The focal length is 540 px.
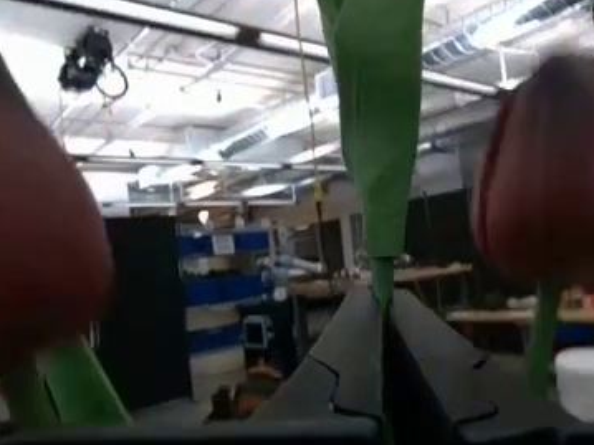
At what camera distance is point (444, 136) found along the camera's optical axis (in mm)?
5235

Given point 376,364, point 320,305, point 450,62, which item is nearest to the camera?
point 376,364

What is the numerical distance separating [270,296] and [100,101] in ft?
8.113

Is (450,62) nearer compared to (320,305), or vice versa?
(320,305)

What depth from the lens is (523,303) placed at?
9.034 feet

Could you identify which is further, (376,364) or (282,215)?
(282,215)

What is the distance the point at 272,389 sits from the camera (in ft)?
8.414

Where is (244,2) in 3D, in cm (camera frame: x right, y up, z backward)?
(-36.7, 156.0, -384.0)

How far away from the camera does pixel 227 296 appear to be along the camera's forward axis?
515.7cm

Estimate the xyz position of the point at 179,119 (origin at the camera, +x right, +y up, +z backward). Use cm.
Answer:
(-117.8, 104.1, -556.6)

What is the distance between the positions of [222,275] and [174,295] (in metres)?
0.643

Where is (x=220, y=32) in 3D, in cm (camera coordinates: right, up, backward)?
(-38.5, 97.9, -280.1)

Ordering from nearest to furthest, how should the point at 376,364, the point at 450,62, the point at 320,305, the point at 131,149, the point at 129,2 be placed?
the point at 376,364 → the point at 129,2 → the point at 320,305 → the point at 450,62 → the point at 131,149

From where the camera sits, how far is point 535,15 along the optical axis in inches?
147.33

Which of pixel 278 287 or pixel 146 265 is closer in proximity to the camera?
pixel 278 287

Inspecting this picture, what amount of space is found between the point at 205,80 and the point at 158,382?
264.9 cm

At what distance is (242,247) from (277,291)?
1.848 meters

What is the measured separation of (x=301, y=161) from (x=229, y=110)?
922 mm

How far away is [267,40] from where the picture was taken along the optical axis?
293.0cm

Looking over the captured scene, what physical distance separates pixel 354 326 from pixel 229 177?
5.734 metres

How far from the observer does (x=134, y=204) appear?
5.293 metres

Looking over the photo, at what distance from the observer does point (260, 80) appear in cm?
504.6

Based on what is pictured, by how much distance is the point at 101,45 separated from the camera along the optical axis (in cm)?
416.8
